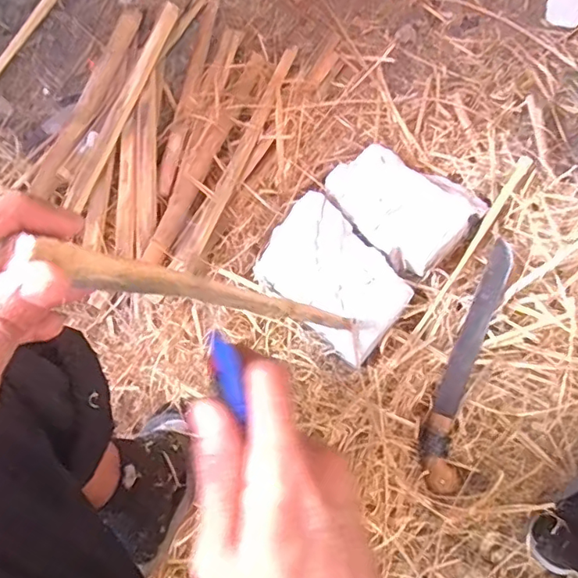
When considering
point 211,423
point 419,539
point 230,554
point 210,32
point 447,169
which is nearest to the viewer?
point 230,554

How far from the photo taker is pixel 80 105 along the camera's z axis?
0.842m

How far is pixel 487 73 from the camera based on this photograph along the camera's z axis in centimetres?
89.5

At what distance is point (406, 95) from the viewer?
2.885 ft

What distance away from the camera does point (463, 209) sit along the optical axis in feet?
2.296

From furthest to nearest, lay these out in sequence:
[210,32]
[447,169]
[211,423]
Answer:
[210,32], [447,169], [211,423]

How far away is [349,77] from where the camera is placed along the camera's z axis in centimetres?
90.0

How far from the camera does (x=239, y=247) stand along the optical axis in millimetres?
754

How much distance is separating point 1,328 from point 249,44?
85.9cm

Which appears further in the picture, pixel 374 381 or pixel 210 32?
pixel 210 32

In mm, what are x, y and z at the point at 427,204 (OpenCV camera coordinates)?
(184, -112, 705)

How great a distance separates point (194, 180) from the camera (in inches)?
31.47

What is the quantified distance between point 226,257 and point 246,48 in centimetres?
40.1

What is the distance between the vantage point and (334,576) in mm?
201

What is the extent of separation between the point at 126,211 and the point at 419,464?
0.537 m

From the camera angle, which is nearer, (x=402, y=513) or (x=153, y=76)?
(x=402, y=513)

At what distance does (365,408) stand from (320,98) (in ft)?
1.662

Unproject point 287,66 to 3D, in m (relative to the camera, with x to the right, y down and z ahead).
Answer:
(-0.003, -0.377, 0.898)

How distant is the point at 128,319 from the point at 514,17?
840mm

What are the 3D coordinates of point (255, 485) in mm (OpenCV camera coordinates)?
(-13, 76, 207)

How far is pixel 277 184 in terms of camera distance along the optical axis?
802mm

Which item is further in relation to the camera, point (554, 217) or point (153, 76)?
point (153, 76)

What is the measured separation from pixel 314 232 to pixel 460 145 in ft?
0.982
